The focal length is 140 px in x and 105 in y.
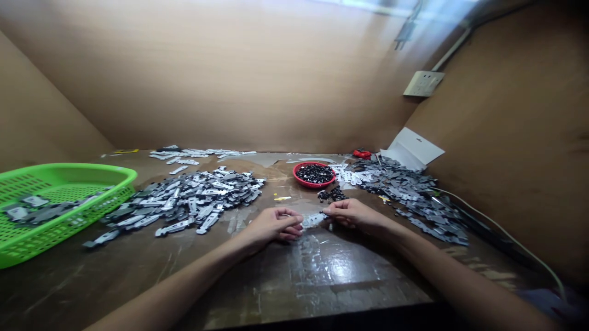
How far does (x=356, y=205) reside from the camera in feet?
1.04

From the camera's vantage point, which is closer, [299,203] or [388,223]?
[388,223]

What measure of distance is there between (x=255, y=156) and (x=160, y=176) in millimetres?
322

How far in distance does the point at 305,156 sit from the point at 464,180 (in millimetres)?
534

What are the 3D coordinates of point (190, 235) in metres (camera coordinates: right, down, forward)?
(-0.225, 0.198, 0.303)

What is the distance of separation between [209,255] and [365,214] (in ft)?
0.91

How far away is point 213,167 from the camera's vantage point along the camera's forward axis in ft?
1.73

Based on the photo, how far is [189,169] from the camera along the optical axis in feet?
1.65

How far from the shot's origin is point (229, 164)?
0.55m

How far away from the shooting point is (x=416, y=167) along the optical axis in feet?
1.85

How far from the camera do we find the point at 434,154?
500 millimetres

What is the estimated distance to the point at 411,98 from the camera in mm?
554

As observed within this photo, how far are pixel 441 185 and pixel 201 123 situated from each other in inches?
36.51

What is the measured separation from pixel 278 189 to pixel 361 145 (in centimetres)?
49.4

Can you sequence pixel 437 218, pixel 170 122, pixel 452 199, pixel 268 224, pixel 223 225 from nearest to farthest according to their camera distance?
pixel 268 224
pixel 223 225
pixel 437 218
pixel 452 199
pixel 170 122

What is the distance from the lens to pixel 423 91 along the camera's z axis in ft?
1.64

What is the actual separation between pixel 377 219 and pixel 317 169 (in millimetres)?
273

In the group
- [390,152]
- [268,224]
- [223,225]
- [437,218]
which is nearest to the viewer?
[268,224]

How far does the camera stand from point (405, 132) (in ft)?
2.03

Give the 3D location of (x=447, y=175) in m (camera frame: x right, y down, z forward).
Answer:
(0.482, 0.049, 0.466)

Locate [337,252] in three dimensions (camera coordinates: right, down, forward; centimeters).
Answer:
(7.8, 23.2, 28.7)

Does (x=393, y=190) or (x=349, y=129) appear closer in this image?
(x=393, y=190)

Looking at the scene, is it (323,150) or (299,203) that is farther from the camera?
(323,150)
